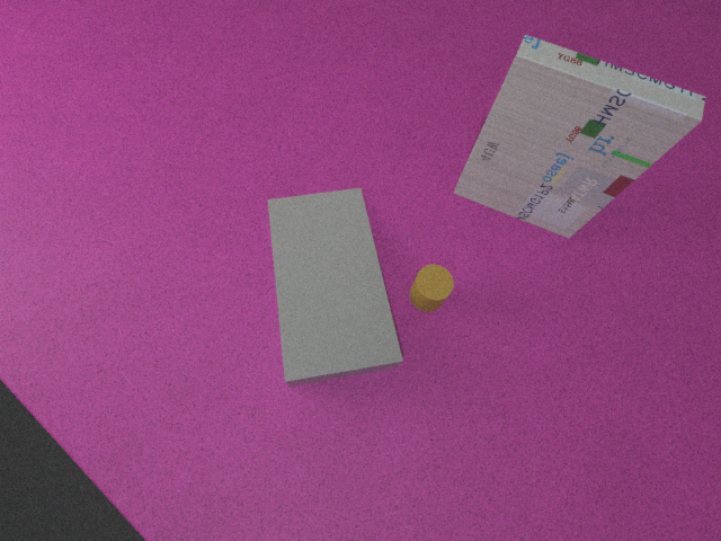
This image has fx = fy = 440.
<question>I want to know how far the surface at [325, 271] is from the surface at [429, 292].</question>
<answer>8.6 cm</answer>
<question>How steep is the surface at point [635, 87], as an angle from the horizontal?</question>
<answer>0°</answer>
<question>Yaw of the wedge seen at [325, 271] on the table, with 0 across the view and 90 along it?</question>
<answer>80°</answer>
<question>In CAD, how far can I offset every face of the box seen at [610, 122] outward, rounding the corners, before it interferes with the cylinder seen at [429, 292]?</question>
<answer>8.9 cm</answer>
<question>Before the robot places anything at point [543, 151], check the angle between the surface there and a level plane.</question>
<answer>90°</answer>
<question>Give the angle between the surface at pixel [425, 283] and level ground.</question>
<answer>0°</answer>
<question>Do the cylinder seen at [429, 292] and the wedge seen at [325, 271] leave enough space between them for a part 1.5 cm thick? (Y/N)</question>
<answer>Y</answer>
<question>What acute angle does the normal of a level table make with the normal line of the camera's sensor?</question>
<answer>22°</answer>
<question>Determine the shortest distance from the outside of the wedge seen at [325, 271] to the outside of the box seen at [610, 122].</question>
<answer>8.4 cm</answer>
